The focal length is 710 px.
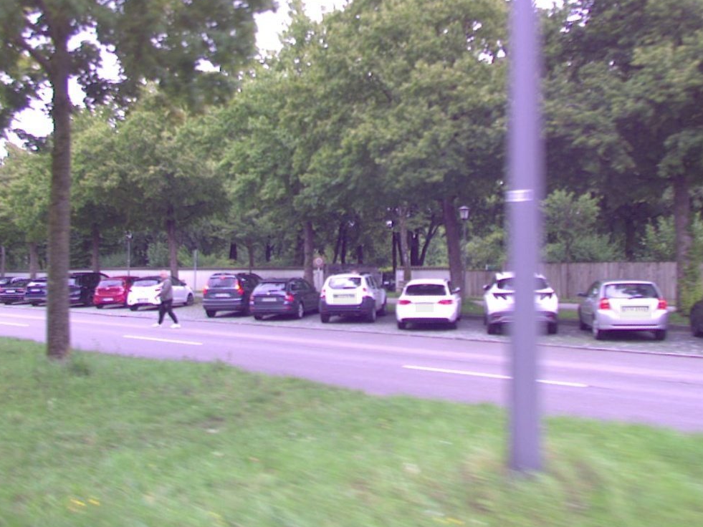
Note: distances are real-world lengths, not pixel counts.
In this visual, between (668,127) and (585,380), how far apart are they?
11454 mm

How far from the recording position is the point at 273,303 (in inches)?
981

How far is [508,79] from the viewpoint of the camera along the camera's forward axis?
4071 mm

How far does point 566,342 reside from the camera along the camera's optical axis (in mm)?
17065

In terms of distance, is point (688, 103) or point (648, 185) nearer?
point (688, 103)

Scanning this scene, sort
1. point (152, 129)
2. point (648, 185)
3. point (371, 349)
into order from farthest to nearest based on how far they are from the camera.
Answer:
point (152, 129), point (648, 185), point (371, 349)

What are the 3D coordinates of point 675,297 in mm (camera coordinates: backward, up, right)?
(-20709, -977, 9532)

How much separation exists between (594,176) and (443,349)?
758 cm

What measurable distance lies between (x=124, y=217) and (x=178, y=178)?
345 inches

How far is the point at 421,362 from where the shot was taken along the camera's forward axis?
12413mm

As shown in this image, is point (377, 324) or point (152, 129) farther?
point (152, 129)

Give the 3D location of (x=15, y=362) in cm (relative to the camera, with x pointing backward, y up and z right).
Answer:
(-1025, -136, -473)

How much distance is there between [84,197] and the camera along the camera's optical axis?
3996 centimetres

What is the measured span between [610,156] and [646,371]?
8828 mm

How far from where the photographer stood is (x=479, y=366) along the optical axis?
1189cm

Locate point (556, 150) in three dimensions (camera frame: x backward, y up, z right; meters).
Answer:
(-19.78, 3.07, 5.75)

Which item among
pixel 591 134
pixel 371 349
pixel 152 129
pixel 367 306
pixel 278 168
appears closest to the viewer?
pixel 371 349

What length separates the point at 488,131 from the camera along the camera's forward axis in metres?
19.8

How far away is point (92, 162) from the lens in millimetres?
36917

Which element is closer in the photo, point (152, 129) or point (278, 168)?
point (278, 168)

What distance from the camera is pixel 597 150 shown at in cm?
1896

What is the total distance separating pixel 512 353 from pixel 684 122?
9936mm

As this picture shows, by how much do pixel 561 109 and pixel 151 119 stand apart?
22622 millimetres
